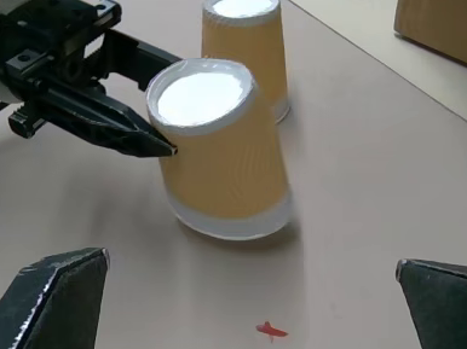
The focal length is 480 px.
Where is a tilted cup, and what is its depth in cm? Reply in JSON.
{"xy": [220, 152], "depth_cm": 23.7}
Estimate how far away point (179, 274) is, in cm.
27.6
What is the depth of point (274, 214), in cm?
27.3
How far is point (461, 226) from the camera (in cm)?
29.1
